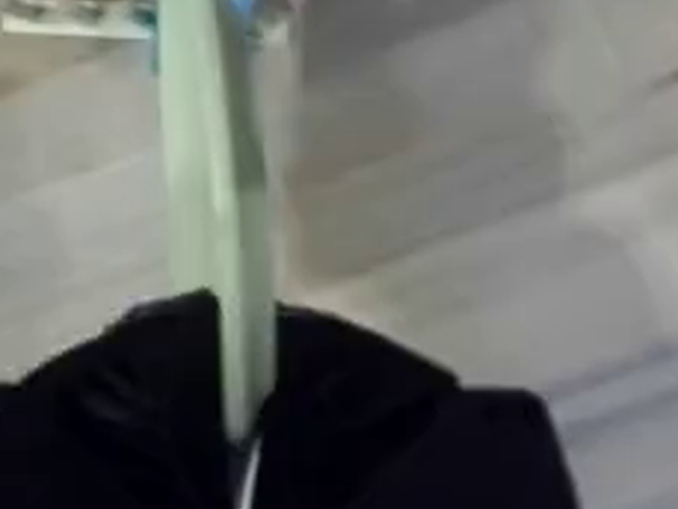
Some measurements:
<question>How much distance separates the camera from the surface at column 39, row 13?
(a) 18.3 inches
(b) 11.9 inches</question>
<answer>a</answer>
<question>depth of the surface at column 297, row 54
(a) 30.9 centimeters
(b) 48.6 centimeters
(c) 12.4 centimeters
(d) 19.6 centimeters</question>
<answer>b</answer>
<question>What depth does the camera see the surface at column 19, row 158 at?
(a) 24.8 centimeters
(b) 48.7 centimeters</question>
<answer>b</answer>
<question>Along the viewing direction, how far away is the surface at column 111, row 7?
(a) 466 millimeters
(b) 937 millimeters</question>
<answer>a</answer>
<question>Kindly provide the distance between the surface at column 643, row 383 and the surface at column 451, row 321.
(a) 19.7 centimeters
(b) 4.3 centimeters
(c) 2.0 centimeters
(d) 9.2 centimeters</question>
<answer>d</answer>
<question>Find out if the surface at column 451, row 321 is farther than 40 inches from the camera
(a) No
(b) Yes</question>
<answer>a</answer>
